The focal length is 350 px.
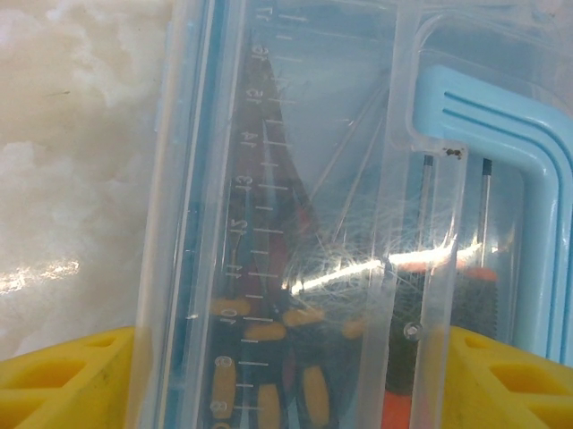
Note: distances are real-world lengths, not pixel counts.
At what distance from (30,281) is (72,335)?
0.109 feet

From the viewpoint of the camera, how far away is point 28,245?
6.59 inches

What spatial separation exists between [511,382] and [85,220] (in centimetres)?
18.2

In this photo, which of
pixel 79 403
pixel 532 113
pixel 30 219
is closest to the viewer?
pixel 79 403

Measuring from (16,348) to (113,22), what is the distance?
0.168 meters

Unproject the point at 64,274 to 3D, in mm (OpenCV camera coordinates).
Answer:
(-107, 29, 173)

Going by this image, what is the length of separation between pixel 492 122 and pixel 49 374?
11.6 cm

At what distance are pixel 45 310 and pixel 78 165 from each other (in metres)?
0.073

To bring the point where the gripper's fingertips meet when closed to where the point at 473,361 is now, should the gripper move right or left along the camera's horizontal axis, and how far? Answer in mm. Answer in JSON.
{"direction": "right", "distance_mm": 38}

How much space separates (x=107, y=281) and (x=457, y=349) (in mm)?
166

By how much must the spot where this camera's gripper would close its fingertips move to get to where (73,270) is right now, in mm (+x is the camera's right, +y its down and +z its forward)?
(-104, -8, 81)

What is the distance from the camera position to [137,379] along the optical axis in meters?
0.076

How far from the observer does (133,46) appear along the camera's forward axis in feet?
0.602

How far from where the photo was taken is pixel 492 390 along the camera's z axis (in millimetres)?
61

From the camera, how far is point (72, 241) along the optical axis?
17.4cm

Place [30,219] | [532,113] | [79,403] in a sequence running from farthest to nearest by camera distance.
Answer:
[30,219] → [532,113] → [79,403]

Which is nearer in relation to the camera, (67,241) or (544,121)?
(544,121)

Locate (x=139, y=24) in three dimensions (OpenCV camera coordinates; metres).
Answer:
(-0.075, -0.102, 0.184)

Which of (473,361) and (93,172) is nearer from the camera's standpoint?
(473,361)

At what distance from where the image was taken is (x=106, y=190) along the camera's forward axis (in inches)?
7.07

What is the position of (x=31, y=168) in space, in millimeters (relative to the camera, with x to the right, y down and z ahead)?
(-119, -24, 167)

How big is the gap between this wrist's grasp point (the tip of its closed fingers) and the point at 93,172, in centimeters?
13.9

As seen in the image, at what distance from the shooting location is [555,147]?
93 mm

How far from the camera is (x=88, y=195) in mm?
177

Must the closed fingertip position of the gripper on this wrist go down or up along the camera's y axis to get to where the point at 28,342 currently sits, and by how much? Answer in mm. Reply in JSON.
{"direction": "down", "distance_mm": 26}

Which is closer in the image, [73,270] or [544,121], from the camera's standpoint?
[544,121]

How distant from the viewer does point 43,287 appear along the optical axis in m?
0.170
